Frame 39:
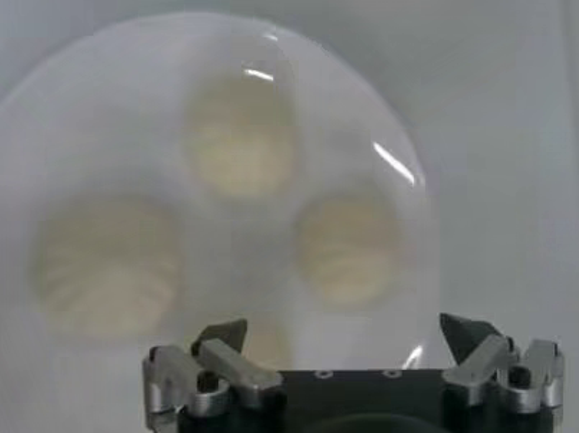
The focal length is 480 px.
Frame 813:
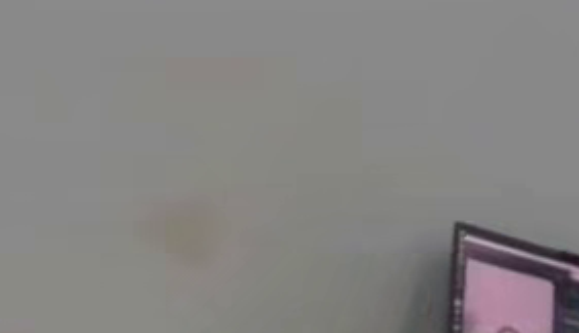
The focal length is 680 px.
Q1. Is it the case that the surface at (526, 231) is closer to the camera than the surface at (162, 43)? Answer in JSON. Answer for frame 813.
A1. {"result": false}

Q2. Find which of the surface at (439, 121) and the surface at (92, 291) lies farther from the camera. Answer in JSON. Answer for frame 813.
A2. {"result": "surface at (439, 121)"}

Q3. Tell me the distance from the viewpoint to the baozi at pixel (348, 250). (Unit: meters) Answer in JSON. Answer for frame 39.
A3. {"result_m": 0.353}

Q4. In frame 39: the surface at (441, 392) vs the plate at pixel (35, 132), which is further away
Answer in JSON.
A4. {"result": "plate at pixel (35, 132)"}

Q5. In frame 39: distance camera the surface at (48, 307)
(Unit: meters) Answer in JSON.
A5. {"result_m": 0.276}

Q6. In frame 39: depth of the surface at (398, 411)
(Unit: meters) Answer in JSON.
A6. {"result_m": 0.144}

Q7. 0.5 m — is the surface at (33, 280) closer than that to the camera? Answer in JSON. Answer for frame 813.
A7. {"result": false}

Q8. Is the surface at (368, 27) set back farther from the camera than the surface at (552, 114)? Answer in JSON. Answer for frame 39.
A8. {"result": false}

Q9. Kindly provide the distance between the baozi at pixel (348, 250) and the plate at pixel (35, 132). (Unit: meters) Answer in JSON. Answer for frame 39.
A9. {"result_m": 0.215}

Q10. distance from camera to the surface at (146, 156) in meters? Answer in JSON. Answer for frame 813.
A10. {"result_m": 0.691}

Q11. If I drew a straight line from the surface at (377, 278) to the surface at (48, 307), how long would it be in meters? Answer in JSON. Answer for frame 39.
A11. {"result_m": 0.218}

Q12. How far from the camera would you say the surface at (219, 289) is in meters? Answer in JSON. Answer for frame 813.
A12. {"result_m": 0.709}

